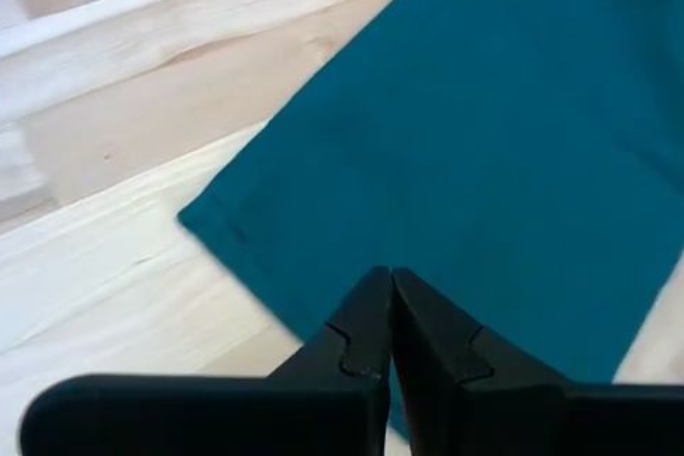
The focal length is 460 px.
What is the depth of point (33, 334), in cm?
19.2
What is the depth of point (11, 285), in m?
0.20
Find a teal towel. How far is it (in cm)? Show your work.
Pixel: (496, 152)
Edge pixels: (379, 16), (658, 288)
Apparent span = sqrt((658 - 379)**2 + (288 - 16)**2) = 390 px
Physical span ~ 24.0 cm
Depth = focal length * physical span / apparent span = 460 * 24.0 / 390 = 28.3 cm
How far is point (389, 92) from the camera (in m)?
0.27
